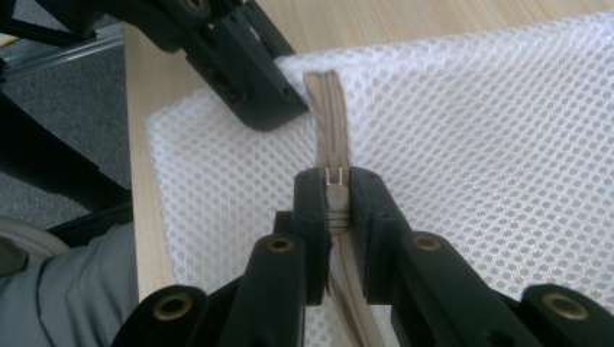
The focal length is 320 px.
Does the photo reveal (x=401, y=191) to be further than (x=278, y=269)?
Yes

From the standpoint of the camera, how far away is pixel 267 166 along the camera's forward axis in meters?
0.113

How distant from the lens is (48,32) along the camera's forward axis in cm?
102.8

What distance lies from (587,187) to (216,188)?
12.6 centimetres

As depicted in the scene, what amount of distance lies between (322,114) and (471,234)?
2.49 inches

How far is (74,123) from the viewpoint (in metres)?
0.974

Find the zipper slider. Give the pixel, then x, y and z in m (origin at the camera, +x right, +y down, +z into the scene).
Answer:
(333, 175), at (0.009, 0.001, 0.101)

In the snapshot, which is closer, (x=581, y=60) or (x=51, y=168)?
(x=581, y=60)

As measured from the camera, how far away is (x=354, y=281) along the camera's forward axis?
3.81 inches

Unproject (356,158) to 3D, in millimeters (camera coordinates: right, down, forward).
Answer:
(18, -5, 110)

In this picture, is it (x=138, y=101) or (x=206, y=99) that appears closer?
(x=206, y=99)

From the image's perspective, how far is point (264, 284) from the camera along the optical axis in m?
0.056

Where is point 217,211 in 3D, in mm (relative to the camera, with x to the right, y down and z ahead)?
(-31, 14, 112)

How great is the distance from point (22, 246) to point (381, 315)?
374 mm

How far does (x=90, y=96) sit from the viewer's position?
100.1 cm

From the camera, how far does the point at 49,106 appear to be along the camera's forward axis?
3.305 ft

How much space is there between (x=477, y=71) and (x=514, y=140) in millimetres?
28

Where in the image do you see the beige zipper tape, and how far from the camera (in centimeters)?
(327,109), 10.5 centimeters

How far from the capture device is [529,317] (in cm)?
5.4
